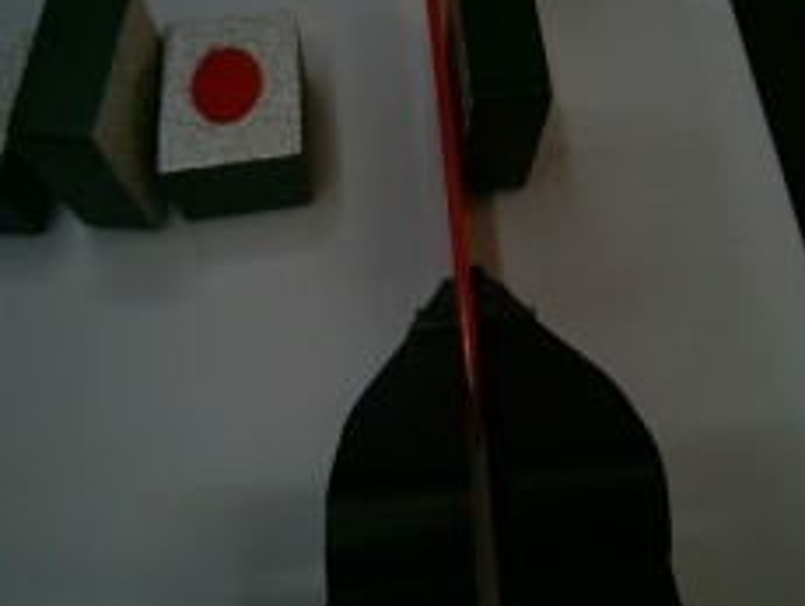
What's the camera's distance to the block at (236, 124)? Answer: Around 0.122 metres
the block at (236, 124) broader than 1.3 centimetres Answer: Yes
